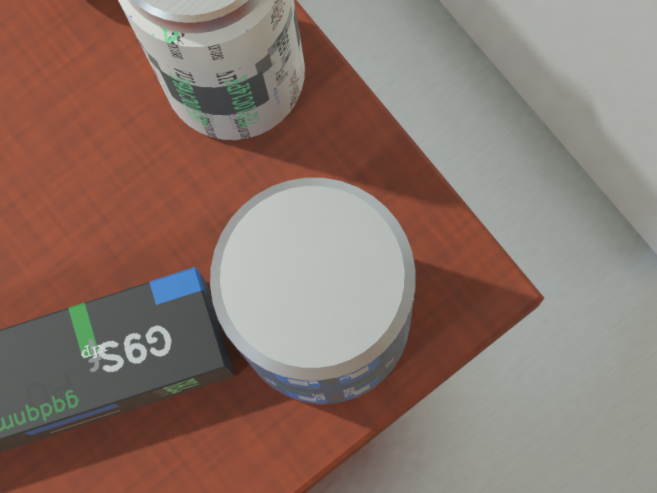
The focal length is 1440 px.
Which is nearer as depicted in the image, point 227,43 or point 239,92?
point 227,43

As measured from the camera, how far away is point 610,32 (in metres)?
1.013

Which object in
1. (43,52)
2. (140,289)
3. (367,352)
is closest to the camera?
(367,352)

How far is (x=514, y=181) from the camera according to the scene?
1294mm

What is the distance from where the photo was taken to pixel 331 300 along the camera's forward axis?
51.1 centimetres

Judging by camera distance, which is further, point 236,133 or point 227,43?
point 236,133

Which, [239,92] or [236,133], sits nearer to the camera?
[239,92]

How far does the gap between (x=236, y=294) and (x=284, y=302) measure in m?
0.018

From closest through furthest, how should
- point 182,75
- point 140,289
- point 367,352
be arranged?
point 367,352, point 182,75, point 140,289

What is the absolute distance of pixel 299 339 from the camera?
50.8 centimetres

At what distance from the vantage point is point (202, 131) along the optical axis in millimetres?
628

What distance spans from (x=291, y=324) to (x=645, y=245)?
2.707 ft

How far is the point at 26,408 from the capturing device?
0.580 metres

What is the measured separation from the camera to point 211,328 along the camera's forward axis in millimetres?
584

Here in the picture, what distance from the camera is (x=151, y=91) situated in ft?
2.109

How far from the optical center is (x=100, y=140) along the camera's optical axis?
25.17 inches

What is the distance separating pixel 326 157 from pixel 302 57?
0.046 m

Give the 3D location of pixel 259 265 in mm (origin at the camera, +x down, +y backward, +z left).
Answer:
(7, -514, 25)

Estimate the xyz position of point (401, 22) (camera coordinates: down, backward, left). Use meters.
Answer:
(-0.207, -1.327, -0.067)

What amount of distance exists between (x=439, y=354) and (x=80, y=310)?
153 mm

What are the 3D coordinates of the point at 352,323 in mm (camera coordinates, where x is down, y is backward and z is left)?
(27, -509, -9)

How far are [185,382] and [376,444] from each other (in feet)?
2.254

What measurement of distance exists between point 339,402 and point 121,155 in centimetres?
14.7
